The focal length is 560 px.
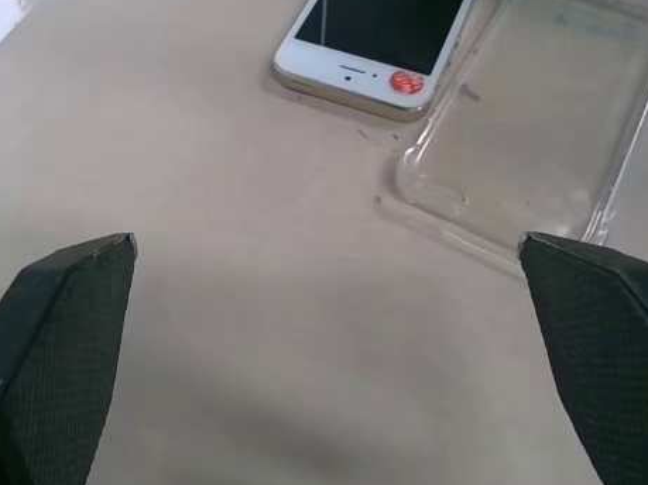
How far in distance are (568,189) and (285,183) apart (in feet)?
0.263

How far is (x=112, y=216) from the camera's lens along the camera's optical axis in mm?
156

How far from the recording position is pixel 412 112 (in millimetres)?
173

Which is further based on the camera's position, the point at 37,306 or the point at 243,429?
the point at 243,429

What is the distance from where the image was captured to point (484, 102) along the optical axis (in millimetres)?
179

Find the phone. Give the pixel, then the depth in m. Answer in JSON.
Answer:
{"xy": [390, 3], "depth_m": 0.195}

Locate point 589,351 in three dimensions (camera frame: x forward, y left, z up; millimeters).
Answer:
(82, -38, -16)

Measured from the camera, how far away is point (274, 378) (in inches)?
5.19

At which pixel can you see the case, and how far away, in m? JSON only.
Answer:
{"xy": [549, 105], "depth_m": 0.178}

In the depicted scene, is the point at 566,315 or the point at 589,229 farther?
the point at 589,229

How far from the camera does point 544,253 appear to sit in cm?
9.5

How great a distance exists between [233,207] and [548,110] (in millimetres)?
102

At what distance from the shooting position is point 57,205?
157 mm

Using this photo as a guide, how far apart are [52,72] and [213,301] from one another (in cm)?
10.7

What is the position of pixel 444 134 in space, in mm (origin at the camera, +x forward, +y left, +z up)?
(173, -36, 33)

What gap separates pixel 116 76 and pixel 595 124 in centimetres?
15.4

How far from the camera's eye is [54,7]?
20.2cm

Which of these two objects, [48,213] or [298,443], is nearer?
[298,443]

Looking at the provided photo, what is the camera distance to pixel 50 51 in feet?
0.623
